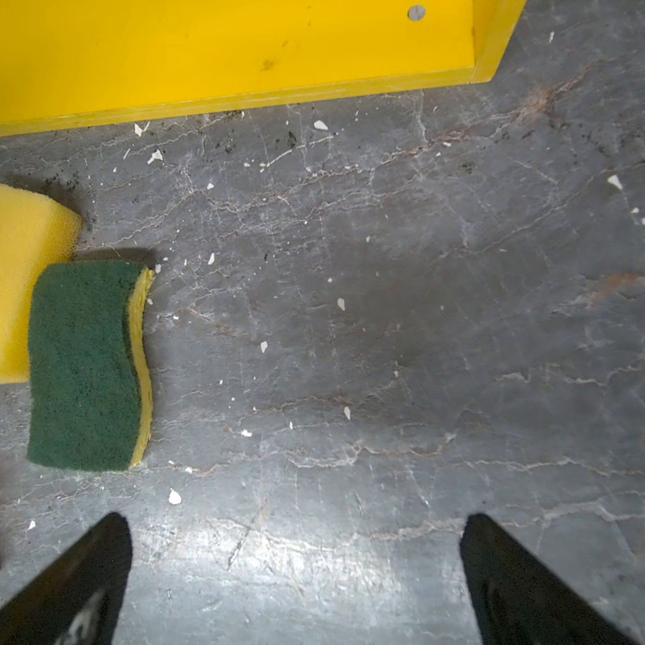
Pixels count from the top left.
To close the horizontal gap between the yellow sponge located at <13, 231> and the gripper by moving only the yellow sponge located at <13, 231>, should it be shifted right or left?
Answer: Right.
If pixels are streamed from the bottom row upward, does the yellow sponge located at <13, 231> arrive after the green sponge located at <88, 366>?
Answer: Yes.
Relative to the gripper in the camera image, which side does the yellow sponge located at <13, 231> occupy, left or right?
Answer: Left.
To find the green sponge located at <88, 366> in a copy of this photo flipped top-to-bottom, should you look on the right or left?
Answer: Left.
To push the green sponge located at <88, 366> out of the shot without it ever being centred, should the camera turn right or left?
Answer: Right.
